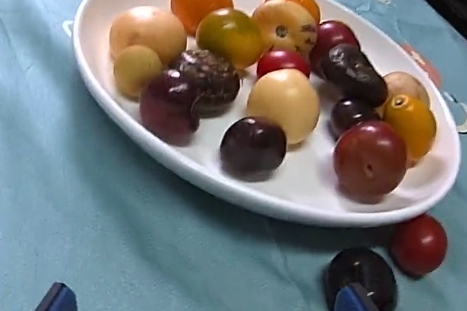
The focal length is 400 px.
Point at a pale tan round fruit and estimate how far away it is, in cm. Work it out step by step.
Location: (282, 97)
Opposite edges: (257, 81), (316, 123)
Size in pixels = sqrt((316 - 257)^2 + (123 - 81)^2) = 72 px
Physical size ≈ 3.8 cm
Depth = focal length * physical size / size in pixels = 400 * 3.8 / 72 = 21.1 cm
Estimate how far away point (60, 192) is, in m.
0.169
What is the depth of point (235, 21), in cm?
22.4
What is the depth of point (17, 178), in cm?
16.8
